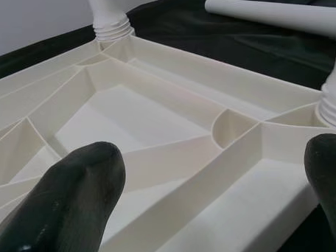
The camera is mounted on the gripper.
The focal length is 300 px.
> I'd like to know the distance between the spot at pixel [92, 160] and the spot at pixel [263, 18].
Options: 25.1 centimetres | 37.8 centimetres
37.8 centimetres
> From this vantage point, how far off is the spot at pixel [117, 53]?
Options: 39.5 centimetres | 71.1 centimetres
39.5 centimetres
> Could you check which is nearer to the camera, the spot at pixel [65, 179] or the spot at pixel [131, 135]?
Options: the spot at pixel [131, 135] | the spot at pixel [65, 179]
the spot at pixel [65, 179]
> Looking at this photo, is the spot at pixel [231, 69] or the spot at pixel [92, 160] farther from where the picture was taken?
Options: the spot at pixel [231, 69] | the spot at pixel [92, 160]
the spot at pixel [231, 69]
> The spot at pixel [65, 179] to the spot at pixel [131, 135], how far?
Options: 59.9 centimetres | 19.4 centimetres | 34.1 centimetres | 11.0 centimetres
19.4 centimetres
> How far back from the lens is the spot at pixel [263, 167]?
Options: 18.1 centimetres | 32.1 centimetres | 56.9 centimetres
18.1 centimetres
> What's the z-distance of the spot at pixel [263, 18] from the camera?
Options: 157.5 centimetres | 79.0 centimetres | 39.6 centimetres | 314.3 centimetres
39.6 centimetres
